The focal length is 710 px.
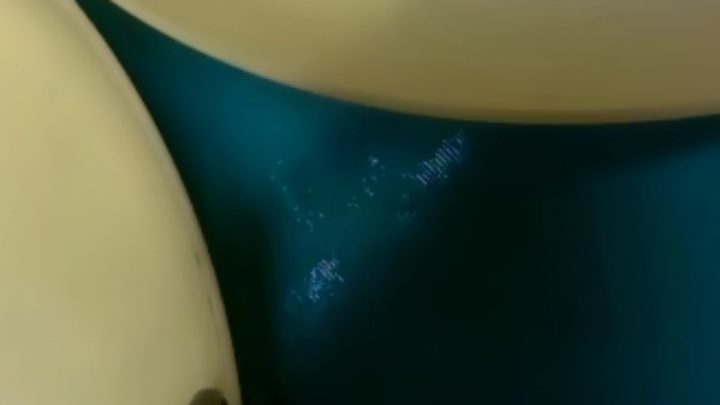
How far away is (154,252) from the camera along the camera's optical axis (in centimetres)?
10.3

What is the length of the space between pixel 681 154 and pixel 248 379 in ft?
0.215

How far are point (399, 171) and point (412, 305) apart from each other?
0.019 meters

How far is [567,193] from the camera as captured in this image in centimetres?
9.9

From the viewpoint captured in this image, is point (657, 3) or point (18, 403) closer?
point (657, 3)

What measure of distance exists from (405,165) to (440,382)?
1.20 inches

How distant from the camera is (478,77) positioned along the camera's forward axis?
0.094m

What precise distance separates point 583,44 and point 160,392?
0.075 metres

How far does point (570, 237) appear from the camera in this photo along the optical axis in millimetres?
99

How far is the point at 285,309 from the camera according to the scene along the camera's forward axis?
0.343 ft

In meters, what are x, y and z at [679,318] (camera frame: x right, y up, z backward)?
(0.039, -0.014, -0.098)

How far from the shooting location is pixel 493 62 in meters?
0.093

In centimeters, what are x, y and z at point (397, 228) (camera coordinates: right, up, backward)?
(0.5, -0.4, -10.2)

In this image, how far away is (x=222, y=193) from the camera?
0.340 ft

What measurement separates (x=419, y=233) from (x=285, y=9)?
3.6 centimetres

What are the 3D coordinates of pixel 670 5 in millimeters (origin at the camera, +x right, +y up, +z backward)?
(35, 23, -88)

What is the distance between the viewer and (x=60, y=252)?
10.5 centimetres

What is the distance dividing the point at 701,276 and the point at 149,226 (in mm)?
74

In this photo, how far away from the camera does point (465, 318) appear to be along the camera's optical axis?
4.00 inches
